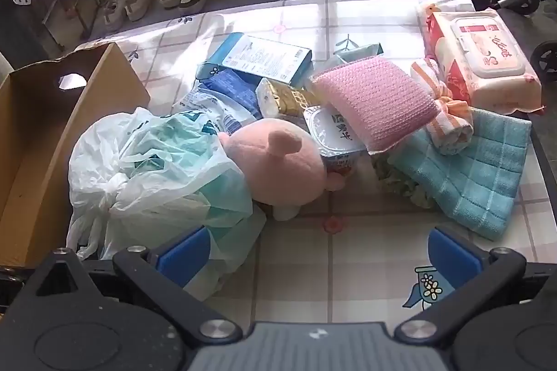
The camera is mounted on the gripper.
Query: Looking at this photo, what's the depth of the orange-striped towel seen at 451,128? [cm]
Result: approx. 31.1 centimetres
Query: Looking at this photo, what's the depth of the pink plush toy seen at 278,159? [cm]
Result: approx. 26.8 centimetres
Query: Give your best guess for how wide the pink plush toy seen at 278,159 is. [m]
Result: approx. 0.065 metres
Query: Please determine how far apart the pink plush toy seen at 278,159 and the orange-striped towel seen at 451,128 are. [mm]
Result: approx. 166 millimetres
